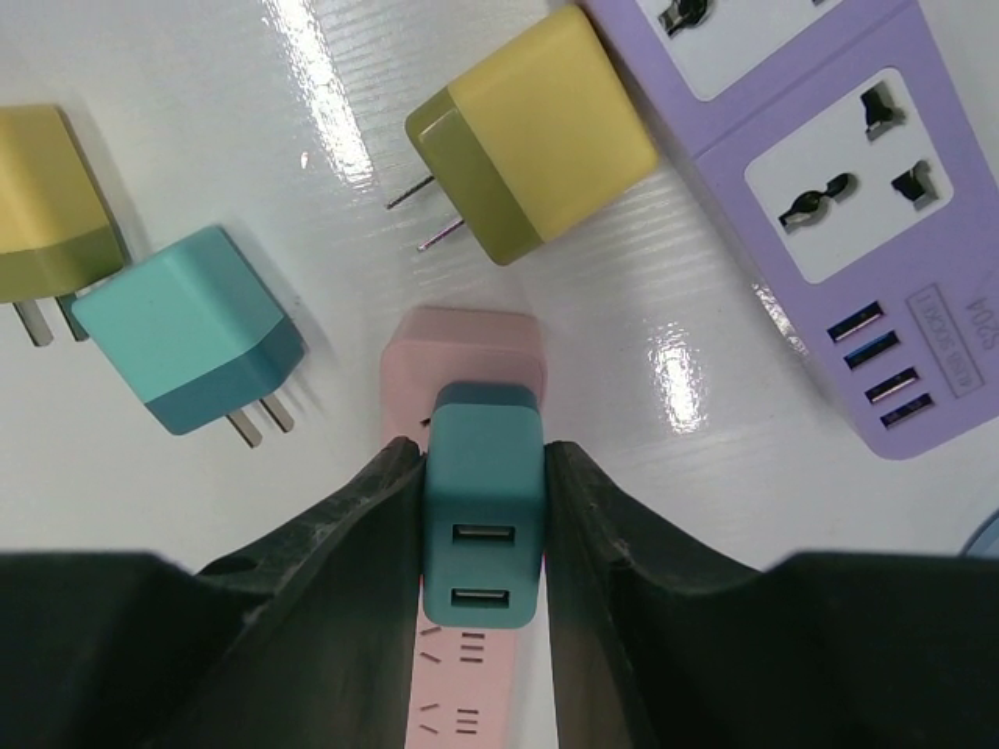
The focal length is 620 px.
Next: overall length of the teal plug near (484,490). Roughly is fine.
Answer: 6 cm.
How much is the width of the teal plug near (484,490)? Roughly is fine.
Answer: 2 cm.
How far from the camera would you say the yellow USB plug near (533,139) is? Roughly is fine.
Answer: 13 cm.
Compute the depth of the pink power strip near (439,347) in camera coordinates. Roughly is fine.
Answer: 15 cm.
